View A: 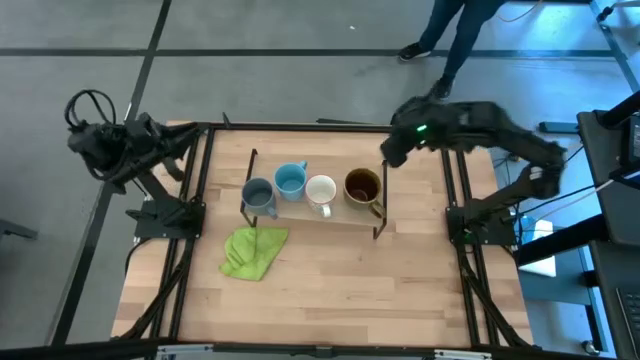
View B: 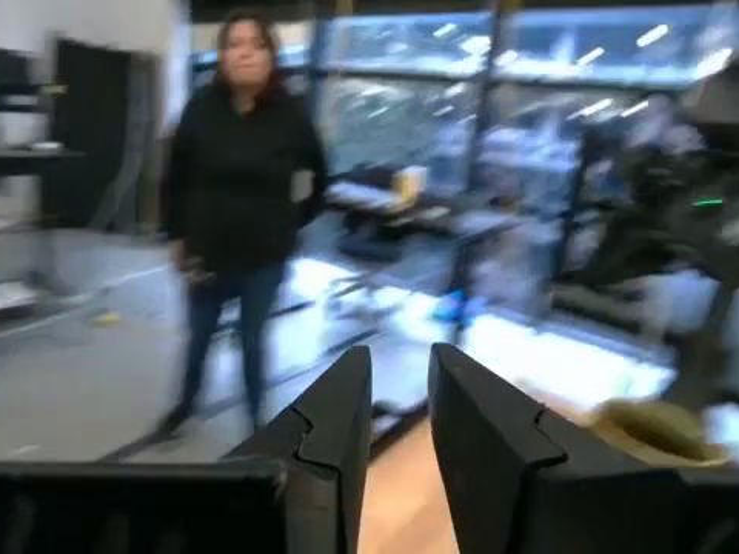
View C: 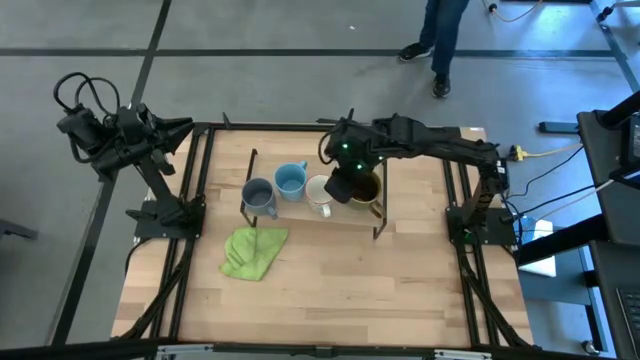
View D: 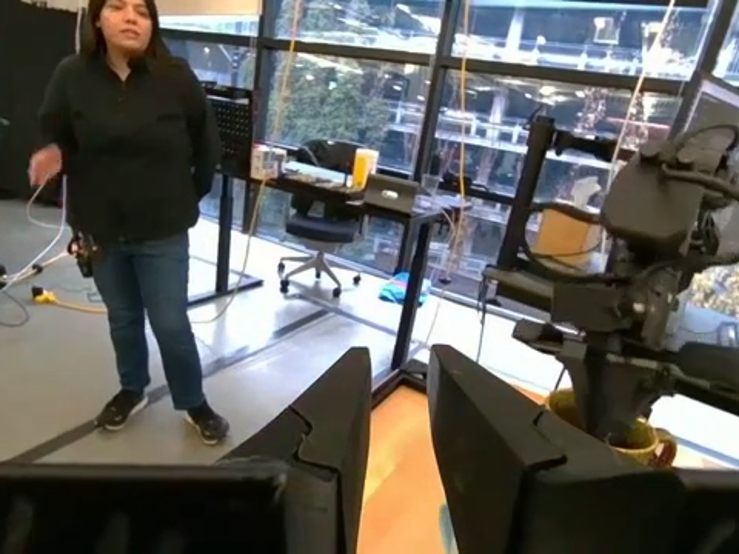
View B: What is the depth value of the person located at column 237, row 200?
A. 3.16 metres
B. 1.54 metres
B. 1.54 metres
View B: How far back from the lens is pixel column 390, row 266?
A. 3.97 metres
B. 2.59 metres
A. 3.97 metres
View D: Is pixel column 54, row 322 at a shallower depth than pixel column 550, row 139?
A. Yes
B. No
B. No
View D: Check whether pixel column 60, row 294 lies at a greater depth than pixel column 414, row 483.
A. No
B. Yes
B. Yes
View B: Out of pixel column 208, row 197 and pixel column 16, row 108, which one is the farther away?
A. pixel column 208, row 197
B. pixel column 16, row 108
B. pixel column 16, row 108
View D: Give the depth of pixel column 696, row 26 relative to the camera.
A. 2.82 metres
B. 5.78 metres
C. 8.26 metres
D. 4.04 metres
A. 2.82 metres
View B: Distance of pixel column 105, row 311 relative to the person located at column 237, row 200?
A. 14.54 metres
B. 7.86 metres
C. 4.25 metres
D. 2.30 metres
D. 2.30 metres
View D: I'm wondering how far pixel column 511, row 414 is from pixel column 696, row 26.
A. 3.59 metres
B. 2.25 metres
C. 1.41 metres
A. 3.59 metres
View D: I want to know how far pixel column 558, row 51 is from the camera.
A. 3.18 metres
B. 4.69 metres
A. 3.18 metres
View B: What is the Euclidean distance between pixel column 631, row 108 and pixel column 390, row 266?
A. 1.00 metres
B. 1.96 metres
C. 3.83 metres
B. 1.96 metres
